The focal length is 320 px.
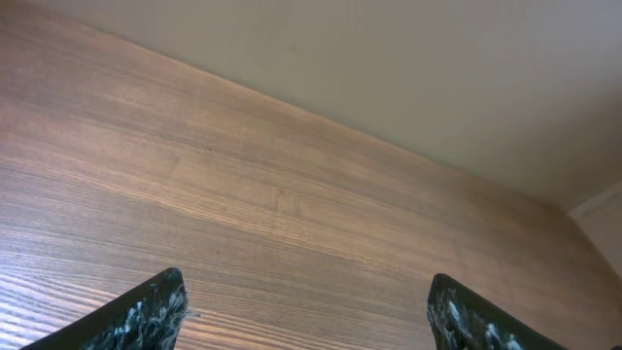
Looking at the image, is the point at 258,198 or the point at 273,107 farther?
the point at 273,107

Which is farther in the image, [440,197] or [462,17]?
[440,197]

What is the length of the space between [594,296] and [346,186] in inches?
25.17

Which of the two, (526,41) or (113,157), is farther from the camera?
(526,41)

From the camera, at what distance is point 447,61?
2.230ft

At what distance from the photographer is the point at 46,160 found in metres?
0.39

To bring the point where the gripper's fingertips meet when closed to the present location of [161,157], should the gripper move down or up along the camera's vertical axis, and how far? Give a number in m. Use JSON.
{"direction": "up", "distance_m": 0.061}

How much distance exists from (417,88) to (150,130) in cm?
56.2

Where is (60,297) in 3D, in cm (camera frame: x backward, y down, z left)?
(-30.0, 11.7, 24.2)

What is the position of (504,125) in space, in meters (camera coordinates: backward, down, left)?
(-0.789, -0.125, -0.486)

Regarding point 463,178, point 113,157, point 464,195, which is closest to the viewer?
point 113,157

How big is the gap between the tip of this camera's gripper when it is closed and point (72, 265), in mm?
341

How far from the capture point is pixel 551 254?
0.77 metres

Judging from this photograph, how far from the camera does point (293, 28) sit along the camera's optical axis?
63.6 centimetres

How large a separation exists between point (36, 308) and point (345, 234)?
0.39 metres

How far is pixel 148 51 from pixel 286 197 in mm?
437

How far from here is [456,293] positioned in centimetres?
8.1

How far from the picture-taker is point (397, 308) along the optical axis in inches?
18.05

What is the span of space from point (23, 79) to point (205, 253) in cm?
38.7

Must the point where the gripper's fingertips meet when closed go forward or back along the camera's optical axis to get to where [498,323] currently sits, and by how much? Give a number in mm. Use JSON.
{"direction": "back", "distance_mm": 31}

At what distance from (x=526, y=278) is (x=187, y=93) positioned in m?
0.78

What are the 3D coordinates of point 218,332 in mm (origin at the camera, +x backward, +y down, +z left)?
(-337, 169, 101)

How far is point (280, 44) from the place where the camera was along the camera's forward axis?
25.89 inches

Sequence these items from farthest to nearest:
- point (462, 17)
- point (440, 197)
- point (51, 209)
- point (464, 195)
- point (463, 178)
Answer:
point (463, 178) → point (464, 195) → point (440, 197) → point (462, 17) → point (51, 209)

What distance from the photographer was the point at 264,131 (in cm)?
62.0

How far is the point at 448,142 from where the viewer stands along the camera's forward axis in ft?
2.71

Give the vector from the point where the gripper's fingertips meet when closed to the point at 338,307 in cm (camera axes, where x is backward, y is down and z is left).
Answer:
(-32.4, 14.2, -3.6)
